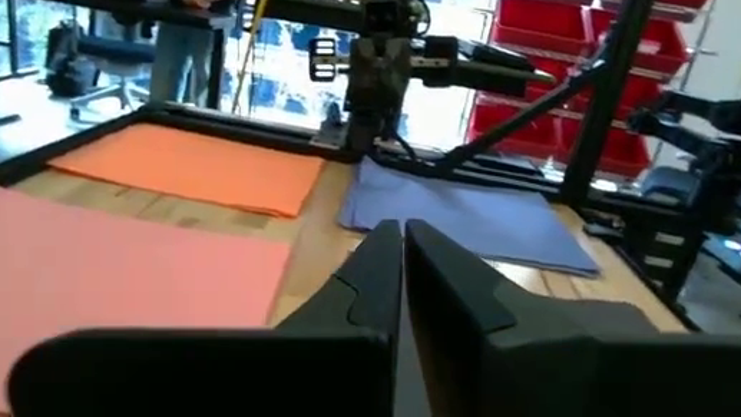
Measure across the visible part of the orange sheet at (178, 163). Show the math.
True span ~ 29.7 cm
Edge pixels: (87, 145), (309, 189)
Apparent span = sqrt((309 - 87)**2 + (189 - 145)**2) = 226 px
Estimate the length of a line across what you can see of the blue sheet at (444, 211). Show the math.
True span ~ 30.0 cm
Edge pixels: (349, 192), (574, 238)
Apparent span = sqrt((574 - 349)**2 + (238 - 192)**2) = 230 px
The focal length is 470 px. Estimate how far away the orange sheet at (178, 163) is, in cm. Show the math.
Depth = focal length * true span / apparent span = 470 * 29.7 / 226 = 61.8 cm
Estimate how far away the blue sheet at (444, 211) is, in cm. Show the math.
Depth = focal length * true span / apparent span = 470 * 30.0 / 230 = 61.3 cm
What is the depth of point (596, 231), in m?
0.653
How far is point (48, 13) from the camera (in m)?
2.885
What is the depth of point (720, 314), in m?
1.980
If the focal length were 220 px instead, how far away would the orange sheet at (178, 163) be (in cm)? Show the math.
Depth = focal length * true span / apparent span = 220 * 29.7 / 226 = 28.9 cm
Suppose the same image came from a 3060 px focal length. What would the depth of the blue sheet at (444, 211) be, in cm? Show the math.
Depth = focal length * true span / apparent span = 3060 * 30.0 / 230 = 399.1 cm
